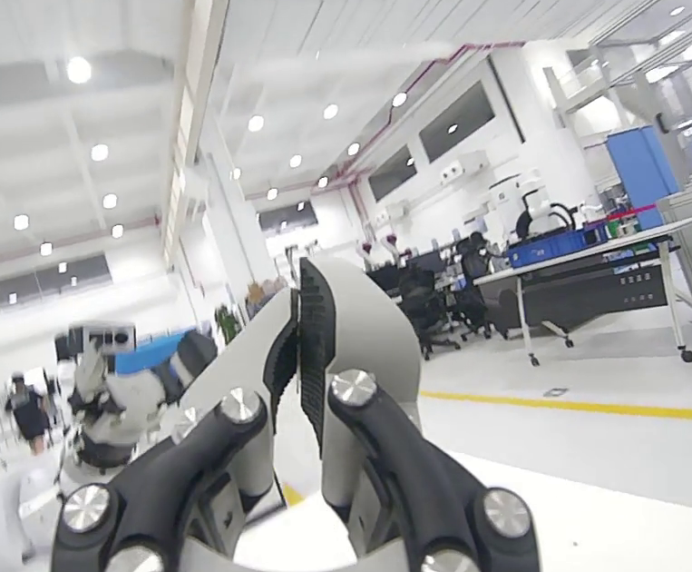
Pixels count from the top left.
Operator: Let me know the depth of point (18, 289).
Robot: roughly 579.4 cm
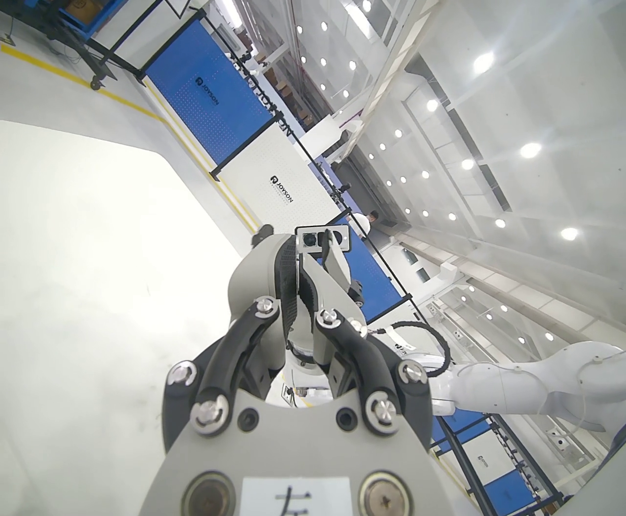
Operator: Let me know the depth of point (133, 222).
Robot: roughly 37.7 cm
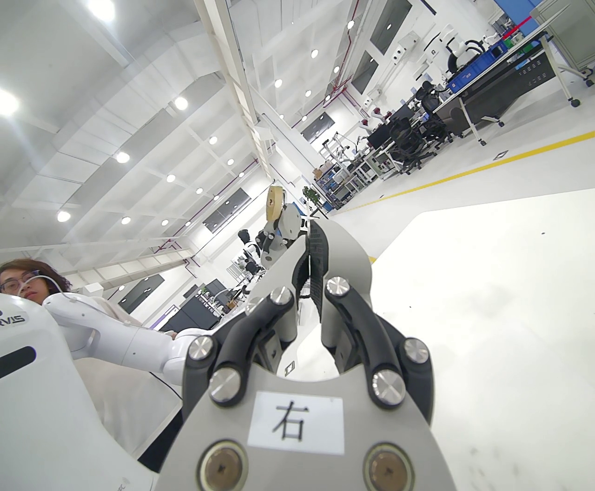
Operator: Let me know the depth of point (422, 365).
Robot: roughly 7.8 cm
